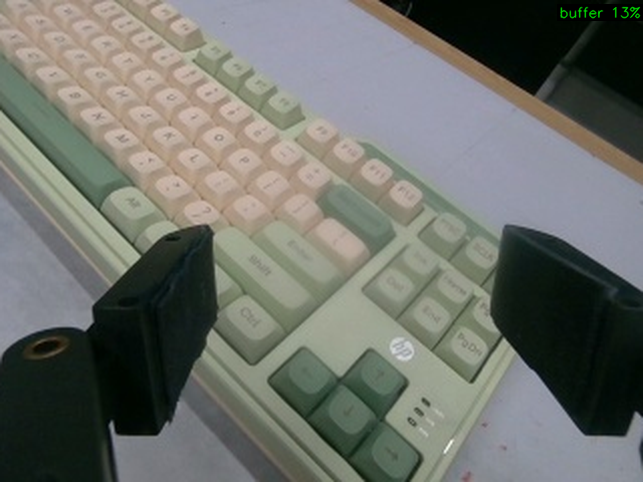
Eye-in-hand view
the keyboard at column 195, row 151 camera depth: 20.8 cm.
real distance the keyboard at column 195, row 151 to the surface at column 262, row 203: 4.3 cm.
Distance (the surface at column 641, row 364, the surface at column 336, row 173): 17.1 cm.
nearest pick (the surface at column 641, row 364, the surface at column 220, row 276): The surface at column 641, row 364.
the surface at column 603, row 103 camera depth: 141.5 cm.
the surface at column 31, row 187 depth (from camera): 19.2 cm.
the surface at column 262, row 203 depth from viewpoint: 19.8 cm.
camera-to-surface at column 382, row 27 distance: 44.2 cm.
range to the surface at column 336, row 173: 22.6 cm.
